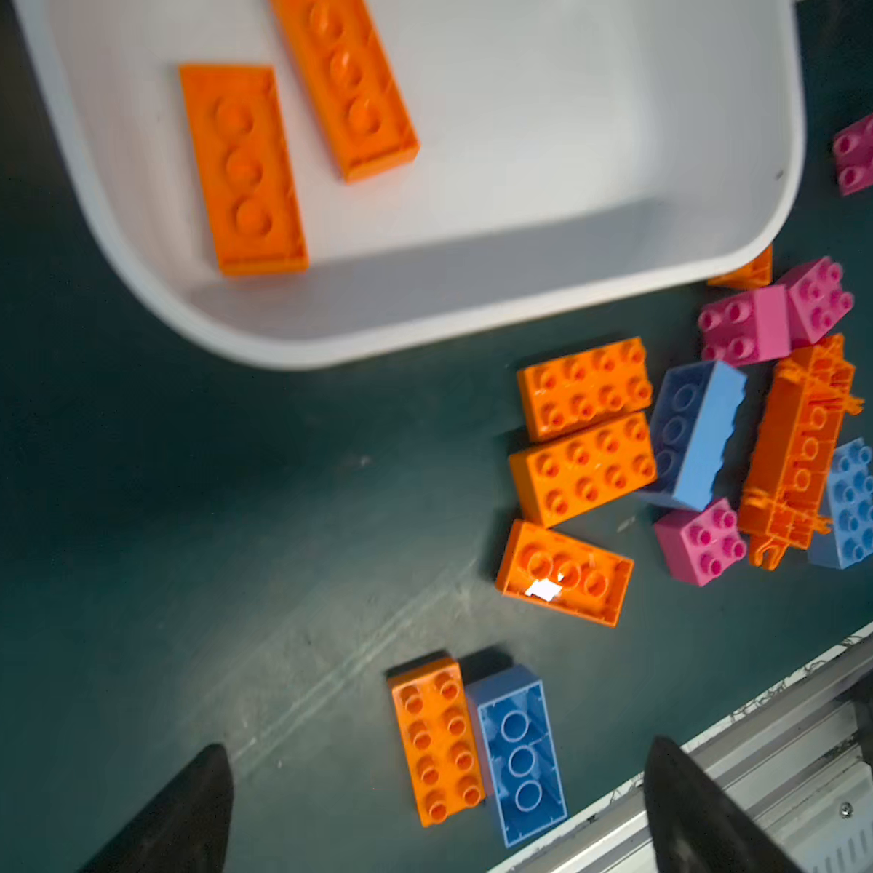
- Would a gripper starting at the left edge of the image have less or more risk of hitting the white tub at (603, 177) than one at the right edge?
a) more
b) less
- b) less
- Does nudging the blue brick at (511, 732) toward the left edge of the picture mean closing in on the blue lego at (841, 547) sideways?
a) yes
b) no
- b) no
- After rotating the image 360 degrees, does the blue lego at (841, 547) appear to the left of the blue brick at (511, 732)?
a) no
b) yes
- a) no
